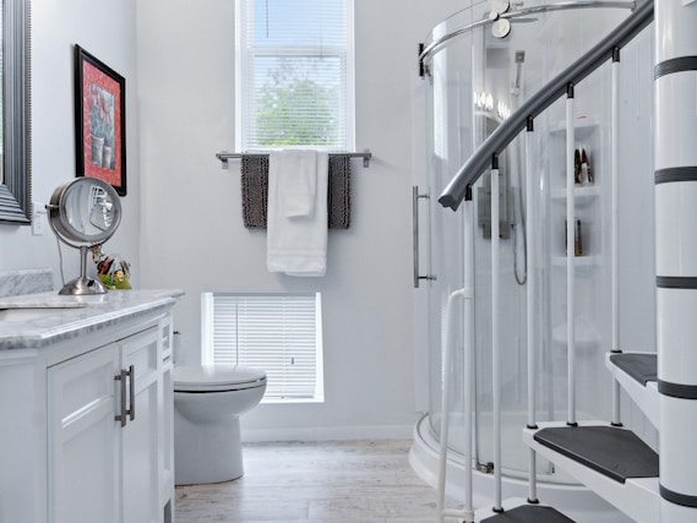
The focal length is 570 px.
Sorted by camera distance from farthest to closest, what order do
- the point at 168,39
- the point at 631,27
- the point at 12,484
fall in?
the point at 168,39, the point at 631,27, the point at 12,484

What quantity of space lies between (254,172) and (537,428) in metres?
1.98

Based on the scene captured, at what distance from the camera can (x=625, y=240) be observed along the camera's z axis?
2210 mm

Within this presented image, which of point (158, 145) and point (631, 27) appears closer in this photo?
point (631, 27)

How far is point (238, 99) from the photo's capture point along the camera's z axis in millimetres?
3083

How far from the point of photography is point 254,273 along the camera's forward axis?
120 inches

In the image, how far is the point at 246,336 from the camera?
10.4 feet

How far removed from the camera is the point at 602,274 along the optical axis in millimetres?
2236

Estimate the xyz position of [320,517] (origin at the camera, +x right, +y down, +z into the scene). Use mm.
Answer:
(-106, 965, 2156)

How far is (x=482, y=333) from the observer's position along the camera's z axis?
92.8 inches

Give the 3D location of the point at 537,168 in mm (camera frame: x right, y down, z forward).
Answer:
(755, -372, 2277)

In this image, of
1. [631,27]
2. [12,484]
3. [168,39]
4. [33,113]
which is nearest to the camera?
[12,484]

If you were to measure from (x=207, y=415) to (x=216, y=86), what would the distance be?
1.71 m

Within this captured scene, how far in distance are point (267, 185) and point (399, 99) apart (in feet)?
2.77

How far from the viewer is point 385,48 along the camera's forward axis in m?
3.06

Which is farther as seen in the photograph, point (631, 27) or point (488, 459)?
point (488, 459)

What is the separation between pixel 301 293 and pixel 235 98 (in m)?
1.10

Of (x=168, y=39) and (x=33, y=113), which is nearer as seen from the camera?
(x=33, y=113)

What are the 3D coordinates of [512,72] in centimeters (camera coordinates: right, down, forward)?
(66, -76, 229)

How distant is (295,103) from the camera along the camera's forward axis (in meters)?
3.12

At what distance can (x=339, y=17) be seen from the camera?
122 inches

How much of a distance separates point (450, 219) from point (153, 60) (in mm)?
1797

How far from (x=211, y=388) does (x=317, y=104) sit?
162 cm
